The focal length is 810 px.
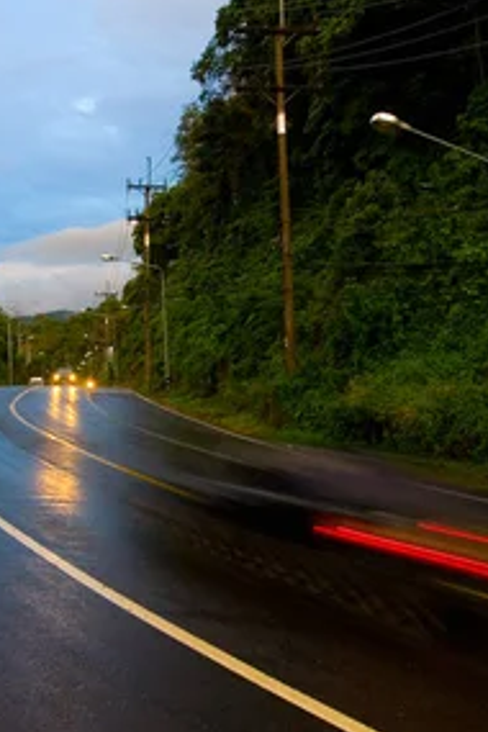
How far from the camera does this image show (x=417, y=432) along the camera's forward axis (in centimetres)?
2250

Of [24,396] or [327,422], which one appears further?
[24,396]

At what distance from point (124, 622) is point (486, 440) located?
1591 cm

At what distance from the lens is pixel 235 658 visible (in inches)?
220

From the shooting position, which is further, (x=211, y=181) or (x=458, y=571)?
(x=211, y=181)

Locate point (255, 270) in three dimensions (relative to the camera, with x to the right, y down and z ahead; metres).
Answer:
(0.53, -5.12, 44.25)

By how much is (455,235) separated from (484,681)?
78.8ft

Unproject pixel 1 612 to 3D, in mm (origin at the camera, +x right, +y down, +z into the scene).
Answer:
(-1903, 1931, 6205)

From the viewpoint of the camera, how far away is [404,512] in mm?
13083

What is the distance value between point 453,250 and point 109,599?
23.0 m

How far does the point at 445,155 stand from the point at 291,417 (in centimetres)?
1214

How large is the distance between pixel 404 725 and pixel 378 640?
1.50m

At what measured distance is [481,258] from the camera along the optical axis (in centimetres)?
2617

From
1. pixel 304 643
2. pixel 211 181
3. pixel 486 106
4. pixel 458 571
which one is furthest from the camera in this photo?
pixel 211 181

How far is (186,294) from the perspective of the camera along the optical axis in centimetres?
5581

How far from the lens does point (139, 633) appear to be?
597 cm

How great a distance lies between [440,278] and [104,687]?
2435 cm

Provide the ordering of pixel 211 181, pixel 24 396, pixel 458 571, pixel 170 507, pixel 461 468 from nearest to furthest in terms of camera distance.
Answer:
1. pixel 458 571
2. pixel 170 507
3. pixel 461 468
4. pixel 24 396
5. pixel 211 181

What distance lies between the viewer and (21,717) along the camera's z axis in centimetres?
441

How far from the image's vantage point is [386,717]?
4.83m

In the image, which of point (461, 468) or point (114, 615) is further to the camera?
point (461, 468)

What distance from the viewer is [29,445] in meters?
18.1

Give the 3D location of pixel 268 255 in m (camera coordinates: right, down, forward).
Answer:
(1.20, -5.84, 43.54)
